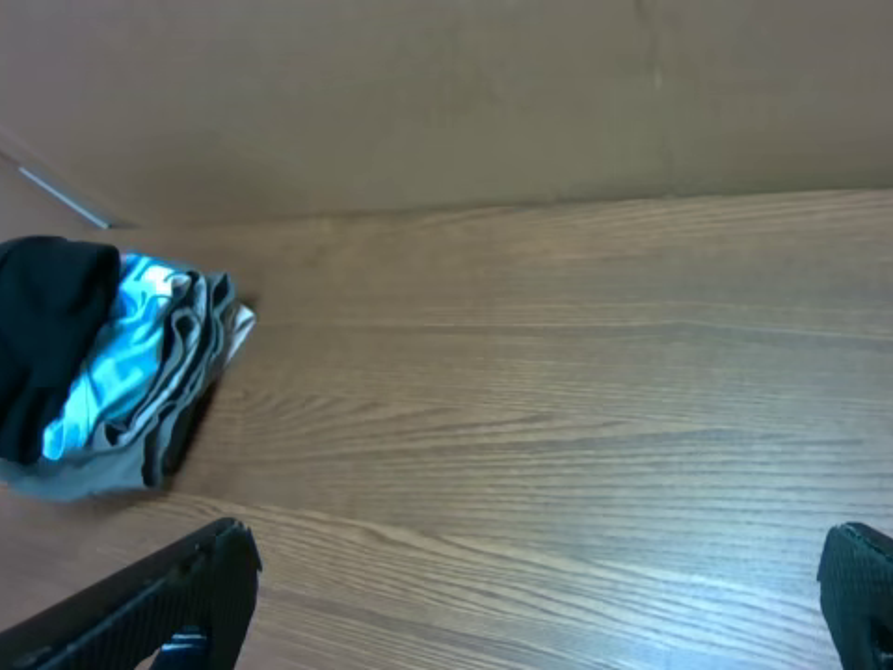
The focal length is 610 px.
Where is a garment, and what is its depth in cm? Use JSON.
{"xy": [32, 285], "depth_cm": 59.7}
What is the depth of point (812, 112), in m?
0.54
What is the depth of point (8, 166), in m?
0.86
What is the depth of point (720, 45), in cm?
49.7
